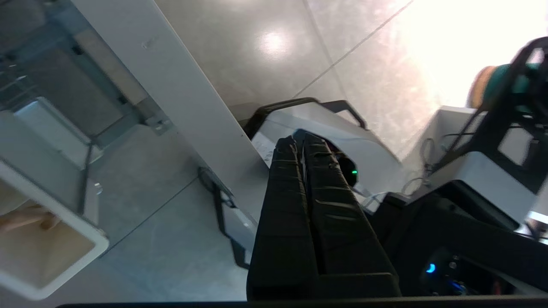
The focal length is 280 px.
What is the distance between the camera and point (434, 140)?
1.38 metres

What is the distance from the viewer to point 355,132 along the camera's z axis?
841 millimetres

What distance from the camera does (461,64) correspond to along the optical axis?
1.34 m

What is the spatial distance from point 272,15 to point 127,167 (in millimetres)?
652

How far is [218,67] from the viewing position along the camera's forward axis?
0.86 m

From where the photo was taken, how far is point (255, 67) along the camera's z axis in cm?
91.8

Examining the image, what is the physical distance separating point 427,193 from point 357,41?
2.686ft

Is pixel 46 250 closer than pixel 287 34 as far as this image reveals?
Yes

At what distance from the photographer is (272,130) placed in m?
0.69

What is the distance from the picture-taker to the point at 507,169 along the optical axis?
1.344 feet

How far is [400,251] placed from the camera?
1.345 feet

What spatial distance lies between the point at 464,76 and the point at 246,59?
1.13 metres

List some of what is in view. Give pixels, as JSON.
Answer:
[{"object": "panel", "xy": [179, 94]}, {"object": "box", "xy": [81, 239]}]

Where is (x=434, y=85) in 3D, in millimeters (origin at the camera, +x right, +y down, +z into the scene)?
(743, -334, 1289)

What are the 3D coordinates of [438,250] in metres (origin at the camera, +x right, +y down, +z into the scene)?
(0.216, 0.123, 0.366)

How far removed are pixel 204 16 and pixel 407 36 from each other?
0.84m

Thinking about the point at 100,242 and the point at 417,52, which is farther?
the point at 417,52

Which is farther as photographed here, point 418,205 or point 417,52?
point 417,52
